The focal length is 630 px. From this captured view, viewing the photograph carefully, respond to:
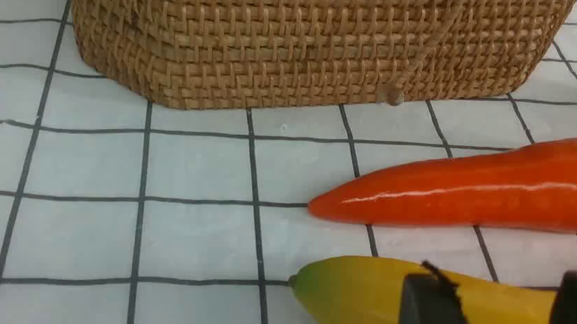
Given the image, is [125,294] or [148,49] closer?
[125,294]

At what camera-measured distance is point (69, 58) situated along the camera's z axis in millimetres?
315

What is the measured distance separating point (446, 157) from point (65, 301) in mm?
185

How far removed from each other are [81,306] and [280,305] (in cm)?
7.2

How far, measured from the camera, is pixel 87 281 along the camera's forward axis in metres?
0.230

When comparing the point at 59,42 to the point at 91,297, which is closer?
the point at 91,297

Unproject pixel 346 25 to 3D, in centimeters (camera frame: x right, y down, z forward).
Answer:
(2.6, -6.2, 28.5)

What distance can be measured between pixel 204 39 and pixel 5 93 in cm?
10.0

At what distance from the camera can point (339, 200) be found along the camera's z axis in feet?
0.866

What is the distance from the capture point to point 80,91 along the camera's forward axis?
0.299 meters

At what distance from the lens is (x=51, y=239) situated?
9.44 inches

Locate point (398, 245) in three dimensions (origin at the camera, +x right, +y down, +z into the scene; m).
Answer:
(0.046, 0.035, 0.267)

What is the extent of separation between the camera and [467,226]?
0.920 feet

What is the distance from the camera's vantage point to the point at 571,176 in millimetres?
263

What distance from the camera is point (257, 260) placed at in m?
0.249

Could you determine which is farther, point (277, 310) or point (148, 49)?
point (148, 49)

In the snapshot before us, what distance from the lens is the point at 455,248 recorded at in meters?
0.271

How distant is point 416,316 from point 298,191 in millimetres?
181

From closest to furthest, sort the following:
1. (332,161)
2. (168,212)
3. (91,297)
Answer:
(91,297), (168,212), (332,161)

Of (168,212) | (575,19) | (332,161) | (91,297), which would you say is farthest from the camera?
(575,19)

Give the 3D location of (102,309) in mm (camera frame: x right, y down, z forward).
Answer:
(-66, 53, 223)

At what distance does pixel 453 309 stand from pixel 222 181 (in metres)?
0.184

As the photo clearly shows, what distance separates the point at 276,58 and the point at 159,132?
6.4 cm
